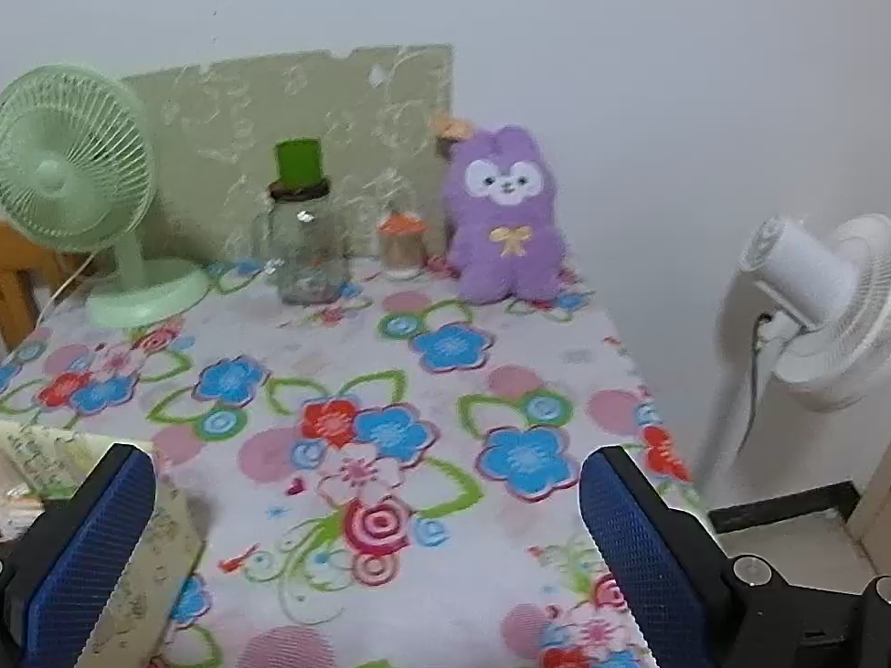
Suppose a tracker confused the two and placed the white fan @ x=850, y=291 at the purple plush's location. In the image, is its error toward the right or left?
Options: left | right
left
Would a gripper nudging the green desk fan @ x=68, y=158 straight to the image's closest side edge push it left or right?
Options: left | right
left
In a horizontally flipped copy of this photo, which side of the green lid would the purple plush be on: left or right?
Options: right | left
left
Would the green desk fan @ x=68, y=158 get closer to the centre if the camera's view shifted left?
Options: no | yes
yes
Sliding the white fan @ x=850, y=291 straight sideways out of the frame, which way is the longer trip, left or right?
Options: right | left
left
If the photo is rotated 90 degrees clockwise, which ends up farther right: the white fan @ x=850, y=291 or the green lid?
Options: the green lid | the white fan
the green lid
